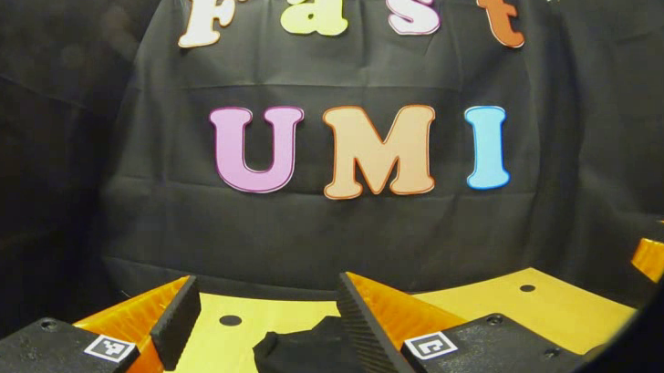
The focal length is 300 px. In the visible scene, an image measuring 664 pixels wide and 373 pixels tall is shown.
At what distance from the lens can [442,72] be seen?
0.798 m

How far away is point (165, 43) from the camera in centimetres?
82.4

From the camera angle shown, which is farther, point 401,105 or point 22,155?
point 401,105

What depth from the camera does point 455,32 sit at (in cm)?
78.7

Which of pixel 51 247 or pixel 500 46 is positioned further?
pixel 500 46

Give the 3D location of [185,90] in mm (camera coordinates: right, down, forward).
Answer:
(-491, -362, 836)

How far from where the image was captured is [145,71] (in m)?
0.802

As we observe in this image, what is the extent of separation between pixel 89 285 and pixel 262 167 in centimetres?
75.8

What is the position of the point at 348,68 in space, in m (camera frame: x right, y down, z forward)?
(0.064, -0.400, 0.815)

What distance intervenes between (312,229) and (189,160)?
18.16 inches

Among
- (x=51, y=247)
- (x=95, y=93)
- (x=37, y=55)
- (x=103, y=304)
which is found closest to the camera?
(x=37, y=55)

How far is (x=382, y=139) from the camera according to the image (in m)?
0.821

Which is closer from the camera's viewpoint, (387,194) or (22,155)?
(22,155)

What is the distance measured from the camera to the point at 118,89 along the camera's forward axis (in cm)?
71.6

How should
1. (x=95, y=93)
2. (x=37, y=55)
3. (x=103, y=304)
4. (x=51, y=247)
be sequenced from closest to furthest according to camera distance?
(x=37, y=55) → (x=51, y=247) → (x=95, y=93) → (x=103, y=304)

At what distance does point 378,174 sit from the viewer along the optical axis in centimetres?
82.6

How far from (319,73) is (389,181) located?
1.390 feet

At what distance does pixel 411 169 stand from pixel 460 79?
1.175ft

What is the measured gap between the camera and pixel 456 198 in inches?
32.71

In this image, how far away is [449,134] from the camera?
817mm

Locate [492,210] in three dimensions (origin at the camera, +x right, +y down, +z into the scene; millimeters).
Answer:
(519, 107, 824)

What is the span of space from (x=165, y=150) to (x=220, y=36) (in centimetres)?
50.7

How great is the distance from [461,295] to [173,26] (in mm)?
1426
